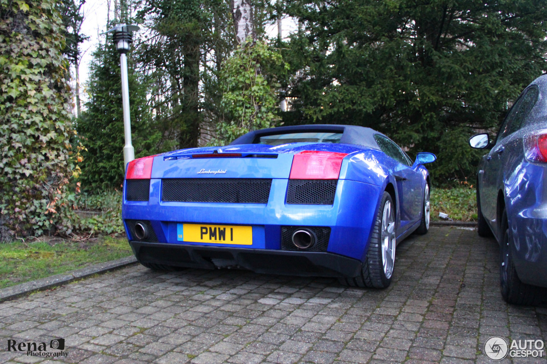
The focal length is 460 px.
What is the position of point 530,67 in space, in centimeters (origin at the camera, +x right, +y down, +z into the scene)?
(590, -263, 1062)

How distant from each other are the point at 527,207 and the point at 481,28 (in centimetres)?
918

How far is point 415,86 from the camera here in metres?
10.3

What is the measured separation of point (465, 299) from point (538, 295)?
47cm

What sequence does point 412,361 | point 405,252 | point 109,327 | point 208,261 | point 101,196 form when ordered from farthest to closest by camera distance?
1. point 101,196
2. point 405,252
3. point 208,261
4. point 109,327
5. point 412,361

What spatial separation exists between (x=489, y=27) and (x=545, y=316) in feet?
28.3

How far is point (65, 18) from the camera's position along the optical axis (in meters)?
20.2

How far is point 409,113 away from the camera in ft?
35.2

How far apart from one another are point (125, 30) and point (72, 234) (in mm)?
4451

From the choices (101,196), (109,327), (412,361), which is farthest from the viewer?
(101,196)

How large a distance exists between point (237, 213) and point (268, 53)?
6.37 metres

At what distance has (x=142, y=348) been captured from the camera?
2438 mm

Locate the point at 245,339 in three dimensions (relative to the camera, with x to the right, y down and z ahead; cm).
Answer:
(-15, 87, 254)

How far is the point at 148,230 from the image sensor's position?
349 centimetres

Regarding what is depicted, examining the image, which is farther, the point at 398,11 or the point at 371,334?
the point at 398,11

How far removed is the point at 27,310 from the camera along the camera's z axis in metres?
3.09

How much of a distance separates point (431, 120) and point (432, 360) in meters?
9.06

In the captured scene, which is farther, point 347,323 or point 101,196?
point 101,196

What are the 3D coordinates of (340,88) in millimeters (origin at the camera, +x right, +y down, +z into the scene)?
(1526, -2131, 10469)

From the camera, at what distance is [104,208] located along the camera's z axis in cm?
818

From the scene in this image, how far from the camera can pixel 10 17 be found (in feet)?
16.5

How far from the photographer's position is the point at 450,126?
11.1m

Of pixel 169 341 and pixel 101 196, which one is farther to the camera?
pixel 101 196
